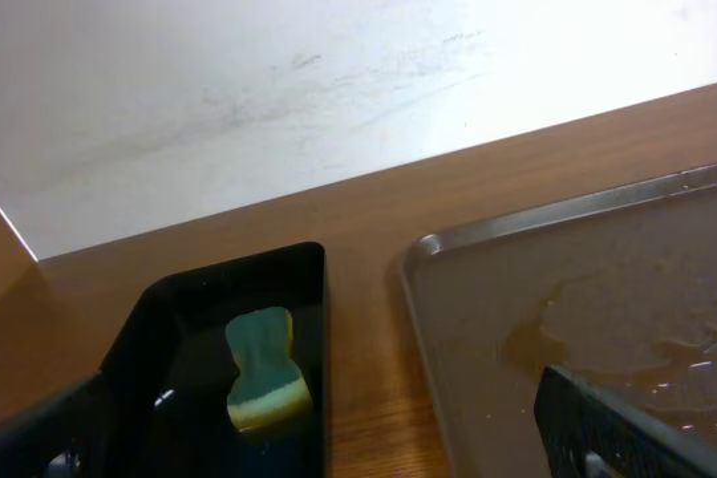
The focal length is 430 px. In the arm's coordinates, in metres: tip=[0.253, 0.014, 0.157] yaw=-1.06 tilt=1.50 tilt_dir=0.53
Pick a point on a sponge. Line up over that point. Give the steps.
Sponge: at (268, 393)
Where the gripper would land: below the picture
Gap right in the picture: about -0.080 m
Gap up in the picture: about 0.130 m
Picture right, in the arm's axes = (cos(yaw), sin(yaw)) = (cos(-1.06), sin(-1.06)) = (0.489, -0.872)
Picture up, in the arm's axes = (-sin(yaw), cos(yaw)) = (0.872, 0.489)
Move = gap right * picture right + gap up * picture up = -0.080 * (0.489, -0.872) + 0.130 * (0.872, 0.489) = (0.074, 0.133) m
Target = tip + move = (0.253, 0.014) + (0.074, 0.133) = (0.327, 0.147) m
Length of the move = sqrt(0.074^2 + 0.133^2) = 0.152 m
Lined up before moving (within 0.02 m)? 0.152 >= 0.02, so no
